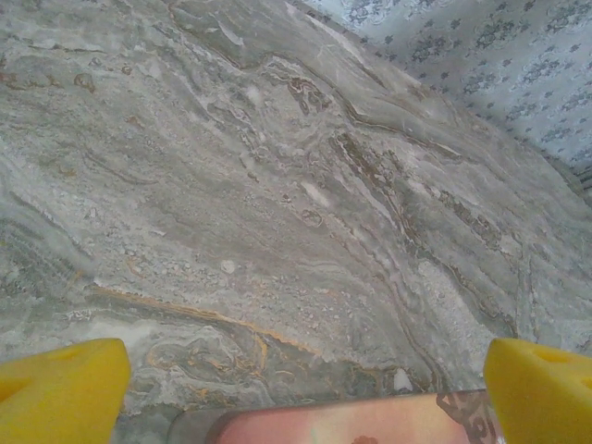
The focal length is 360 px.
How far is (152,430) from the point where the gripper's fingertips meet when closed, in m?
0.161

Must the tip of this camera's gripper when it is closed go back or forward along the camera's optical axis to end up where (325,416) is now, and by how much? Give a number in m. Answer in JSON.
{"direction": "forward", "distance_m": 0.075}

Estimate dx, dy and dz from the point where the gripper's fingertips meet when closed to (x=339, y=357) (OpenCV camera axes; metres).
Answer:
(0.029, 0.071, 0.192)

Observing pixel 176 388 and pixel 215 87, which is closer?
pixel 176 388

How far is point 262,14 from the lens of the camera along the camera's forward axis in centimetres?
39.6

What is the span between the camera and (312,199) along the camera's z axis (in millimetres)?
333

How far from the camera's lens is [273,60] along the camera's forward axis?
376 mm

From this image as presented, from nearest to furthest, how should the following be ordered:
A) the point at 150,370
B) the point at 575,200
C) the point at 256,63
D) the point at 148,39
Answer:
the point at 150,370, the point at 148,39, the point at 256,63, the point at 575,200

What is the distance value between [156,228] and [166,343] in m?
0.077

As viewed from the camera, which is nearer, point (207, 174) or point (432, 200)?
point (207, 174)

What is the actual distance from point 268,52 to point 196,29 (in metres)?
0.076

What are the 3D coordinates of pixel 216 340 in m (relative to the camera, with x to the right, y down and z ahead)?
(-0.055, 0.078, 0.240)

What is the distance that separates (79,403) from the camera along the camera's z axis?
0.075 metres

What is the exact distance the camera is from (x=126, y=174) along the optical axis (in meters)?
0.250

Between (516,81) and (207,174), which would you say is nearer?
(207,174)

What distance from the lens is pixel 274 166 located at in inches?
12.72

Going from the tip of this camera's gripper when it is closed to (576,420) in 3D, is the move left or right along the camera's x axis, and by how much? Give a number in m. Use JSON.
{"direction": "right", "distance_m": 0.047}

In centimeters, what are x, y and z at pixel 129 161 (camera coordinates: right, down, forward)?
(-12.1, -4.3, 25.4)

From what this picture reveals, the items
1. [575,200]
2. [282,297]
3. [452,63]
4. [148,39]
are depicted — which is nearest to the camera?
[282,297]

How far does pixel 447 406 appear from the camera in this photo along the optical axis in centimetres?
21.1

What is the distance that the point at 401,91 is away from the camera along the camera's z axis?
49.4 centimetres

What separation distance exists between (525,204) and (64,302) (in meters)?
0.616

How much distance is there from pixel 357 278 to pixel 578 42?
485mm

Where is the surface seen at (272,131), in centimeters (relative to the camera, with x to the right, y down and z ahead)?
(-2.6, -8.5, 33.8)

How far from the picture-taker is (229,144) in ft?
1.004

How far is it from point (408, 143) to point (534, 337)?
0.932 ft

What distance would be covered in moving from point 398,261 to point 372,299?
0.191 ft
